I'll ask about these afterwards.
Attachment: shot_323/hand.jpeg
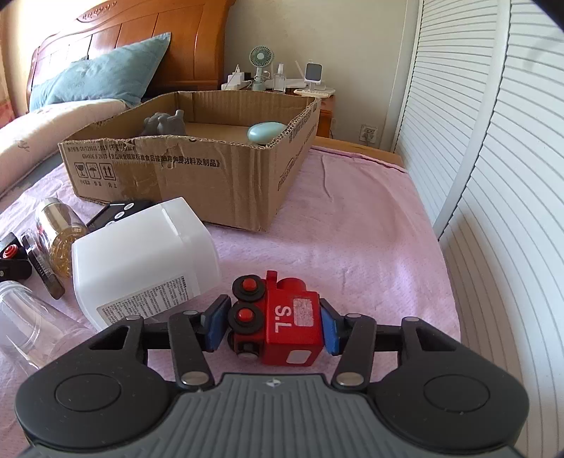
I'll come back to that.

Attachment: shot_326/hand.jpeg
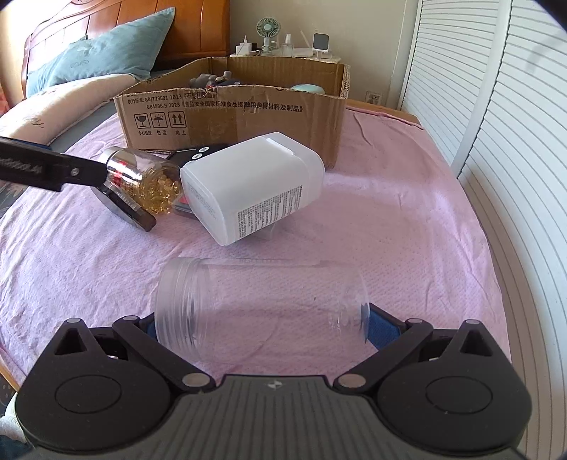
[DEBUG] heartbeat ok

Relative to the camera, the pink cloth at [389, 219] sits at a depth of 20.8 centimeters.
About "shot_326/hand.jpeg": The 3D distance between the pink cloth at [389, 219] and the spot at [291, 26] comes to 122.7 centimeters.
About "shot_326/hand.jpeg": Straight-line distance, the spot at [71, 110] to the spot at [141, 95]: 63.5 centimeters.
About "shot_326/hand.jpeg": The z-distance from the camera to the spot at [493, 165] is 37.5 centimeters.
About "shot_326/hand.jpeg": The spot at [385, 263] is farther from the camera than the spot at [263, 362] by 5.8 centimeters.
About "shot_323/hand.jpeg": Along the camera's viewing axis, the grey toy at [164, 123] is 28.8 centimeters out.
